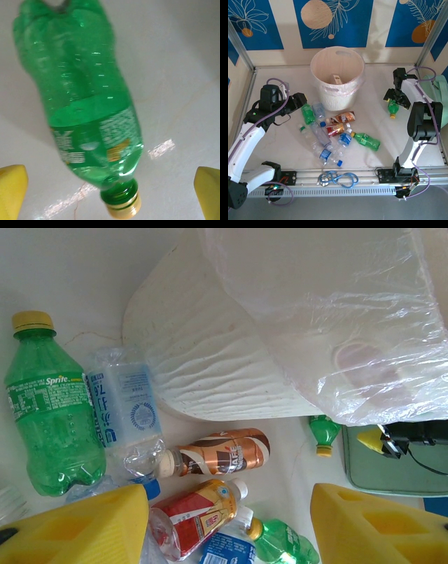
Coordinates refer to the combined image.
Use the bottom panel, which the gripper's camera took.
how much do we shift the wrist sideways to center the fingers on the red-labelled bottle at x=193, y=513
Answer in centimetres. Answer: 3.7 centimetres left
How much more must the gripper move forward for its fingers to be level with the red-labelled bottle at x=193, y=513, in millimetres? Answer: 143 millimetres
